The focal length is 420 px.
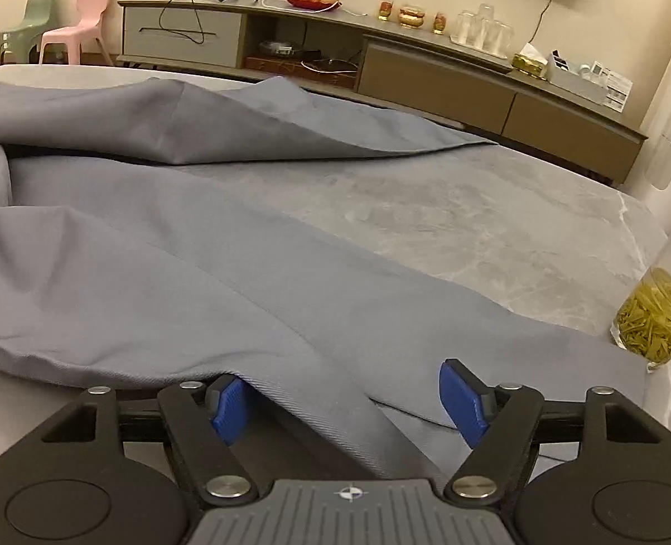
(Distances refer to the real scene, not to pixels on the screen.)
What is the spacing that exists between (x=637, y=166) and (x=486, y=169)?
134.6 cm

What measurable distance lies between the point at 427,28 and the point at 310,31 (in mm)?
476

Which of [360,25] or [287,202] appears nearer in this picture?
[287,202]

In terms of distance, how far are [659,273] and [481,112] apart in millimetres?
1289

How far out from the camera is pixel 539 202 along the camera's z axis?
43.5cm

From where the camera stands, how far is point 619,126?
1.223 meters

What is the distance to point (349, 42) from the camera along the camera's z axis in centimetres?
150.0

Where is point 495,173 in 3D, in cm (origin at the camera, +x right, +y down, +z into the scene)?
(19.2, -12.0, 47.0)

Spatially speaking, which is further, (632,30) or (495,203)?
(632,30)

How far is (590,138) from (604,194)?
3.363ft

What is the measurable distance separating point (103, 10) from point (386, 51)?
1.508 m

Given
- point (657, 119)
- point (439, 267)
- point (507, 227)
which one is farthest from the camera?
point (657, 119)

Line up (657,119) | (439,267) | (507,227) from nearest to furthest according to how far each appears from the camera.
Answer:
(439,267) → (507,227) → (657,119)

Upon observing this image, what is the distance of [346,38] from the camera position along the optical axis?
4.908 feet

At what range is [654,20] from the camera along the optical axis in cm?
112.5

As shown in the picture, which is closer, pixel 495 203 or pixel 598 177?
pixel 495 203

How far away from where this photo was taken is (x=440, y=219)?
0.360 meters

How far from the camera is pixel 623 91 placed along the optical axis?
1.308 metres

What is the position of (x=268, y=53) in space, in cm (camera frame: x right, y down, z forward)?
(-27.5, -86.4, 148.8)

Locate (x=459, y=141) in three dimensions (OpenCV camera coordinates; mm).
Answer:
(159, -169, 507)

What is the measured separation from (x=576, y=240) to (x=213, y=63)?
1.501 metres

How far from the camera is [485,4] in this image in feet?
4.269

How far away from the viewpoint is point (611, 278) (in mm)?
352
